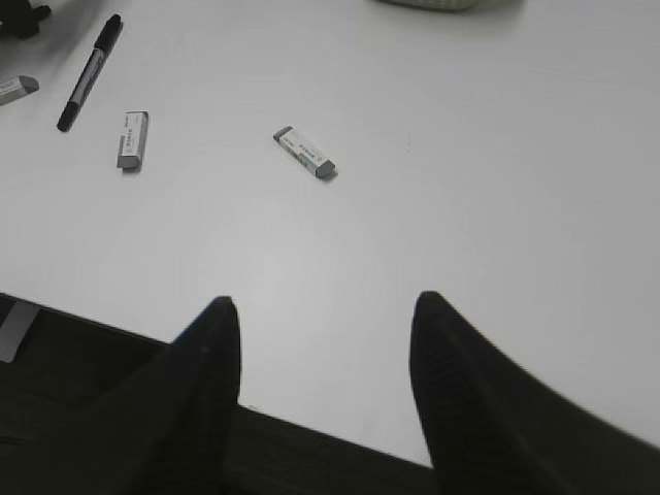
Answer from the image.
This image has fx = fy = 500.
The z-distance from the camera to the surface at (537, 101) is 43.1 cm.
The z-distance from the camera to the surface at (37, 339) is 110.9 cm.
A straight line from the surface at (30, 420) to the surface at (264, 216) would be 93.7 cm long.
The photo places the surface at (30, 420) at a depth of 103.0 cm.
The surface at (11, 392) and the surface at (390, 119) differ in depth, and the closer of them is the surface at (390, 119).
